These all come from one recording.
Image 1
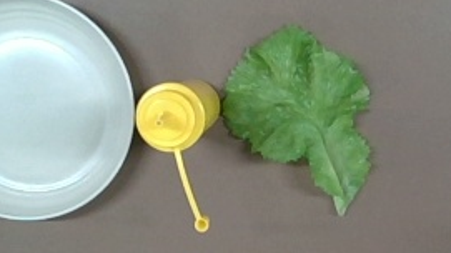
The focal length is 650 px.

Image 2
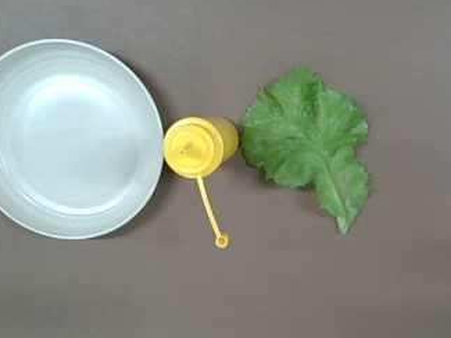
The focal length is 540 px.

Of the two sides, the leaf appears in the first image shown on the right.
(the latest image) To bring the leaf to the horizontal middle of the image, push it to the left.
